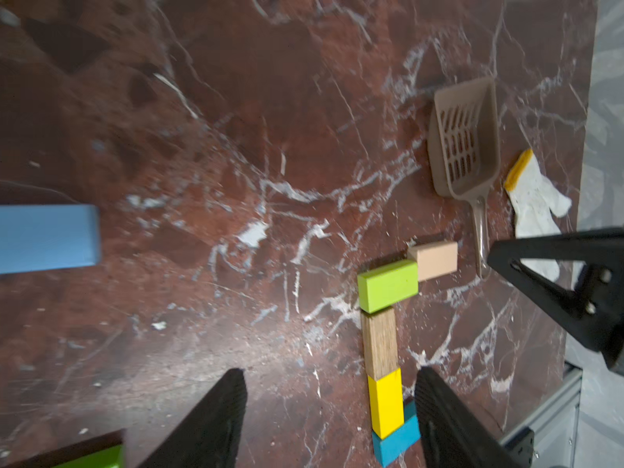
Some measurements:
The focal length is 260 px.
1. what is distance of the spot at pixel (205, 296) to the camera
Roughly 0.181 m.
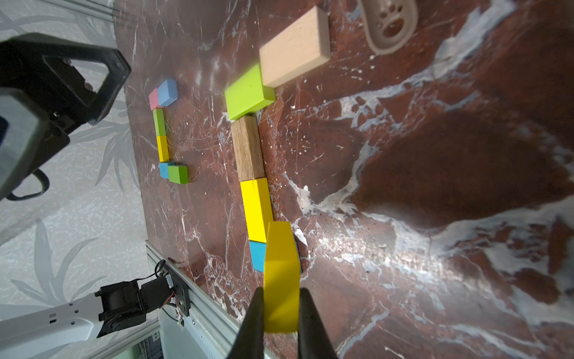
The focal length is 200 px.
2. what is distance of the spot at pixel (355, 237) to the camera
Roughly 0.148 m.
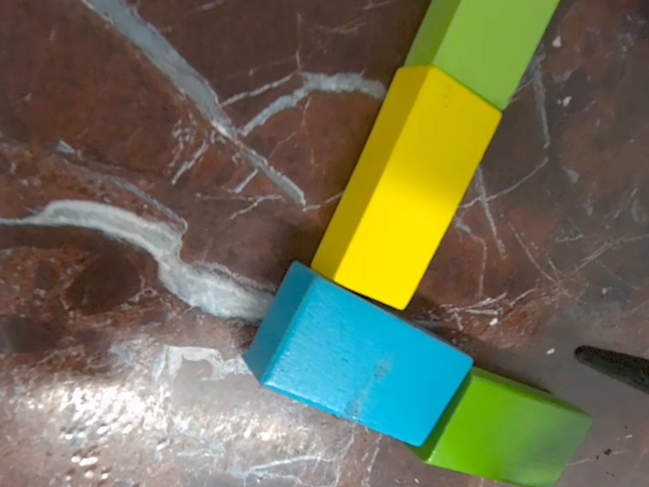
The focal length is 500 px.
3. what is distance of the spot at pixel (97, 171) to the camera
Roughly 0.106 m.
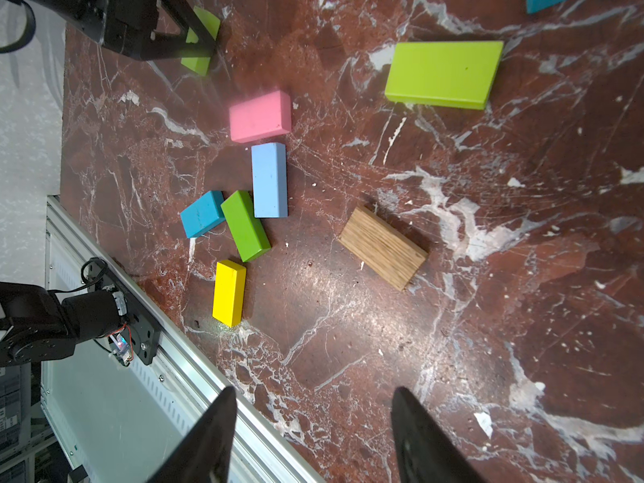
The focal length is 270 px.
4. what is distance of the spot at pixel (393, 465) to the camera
Roughly 0.226 m.
